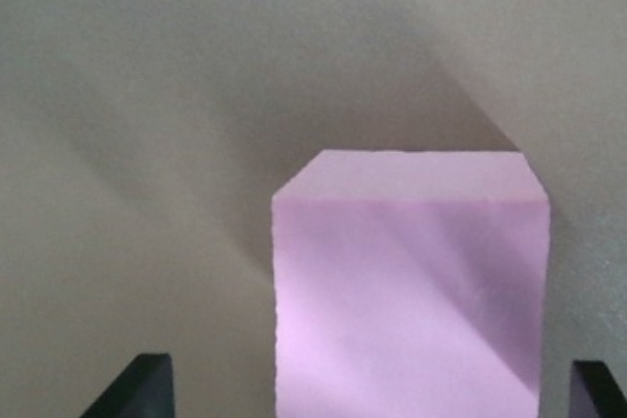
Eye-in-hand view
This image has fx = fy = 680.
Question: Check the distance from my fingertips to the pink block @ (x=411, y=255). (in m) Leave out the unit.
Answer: 0.04

